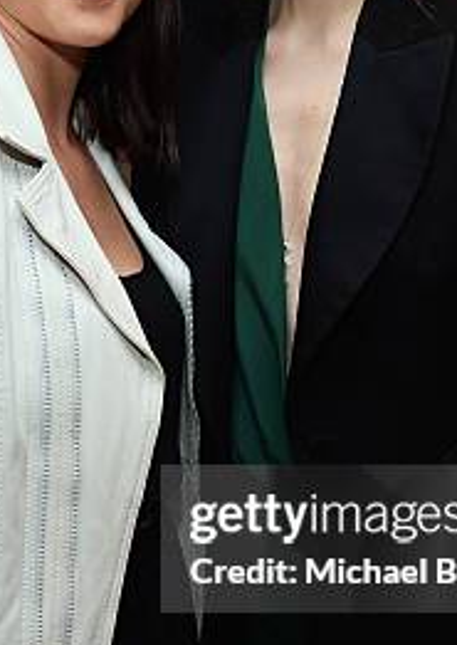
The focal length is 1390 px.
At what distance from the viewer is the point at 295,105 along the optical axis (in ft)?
4.87

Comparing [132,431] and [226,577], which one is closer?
[132,431]

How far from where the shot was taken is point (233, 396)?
148 cm

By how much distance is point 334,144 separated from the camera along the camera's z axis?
1.40 meters

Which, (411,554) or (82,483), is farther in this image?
(411,554)

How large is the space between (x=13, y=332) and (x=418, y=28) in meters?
0.53

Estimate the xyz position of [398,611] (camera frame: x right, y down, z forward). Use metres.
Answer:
(0.18, 0.31, 1.50)

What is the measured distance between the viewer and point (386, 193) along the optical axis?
1365mm

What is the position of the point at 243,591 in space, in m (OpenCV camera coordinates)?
(0.02, 0.30, 1.54)

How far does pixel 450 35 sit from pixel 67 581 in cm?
65

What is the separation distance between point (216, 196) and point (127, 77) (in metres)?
0.17

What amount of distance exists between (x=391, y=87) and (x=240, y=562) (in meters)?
0.54

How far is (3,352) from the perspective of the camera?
1180 millimetres

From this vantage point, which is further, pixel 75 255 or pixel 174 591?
pixel 174 591

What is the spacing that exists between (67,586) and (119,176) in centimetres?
46

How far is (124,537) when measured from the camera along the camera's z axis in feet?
4.24

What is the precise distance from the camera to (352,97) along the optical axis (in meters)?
1.41

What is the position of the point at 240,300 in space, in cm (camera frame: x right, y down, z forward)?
(1, -2, 145)

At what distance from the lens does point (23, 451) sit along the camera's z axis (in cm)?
119

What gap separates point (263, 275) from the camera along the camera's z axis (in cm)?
144

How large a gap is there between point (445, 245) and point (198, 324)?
0.89 feet
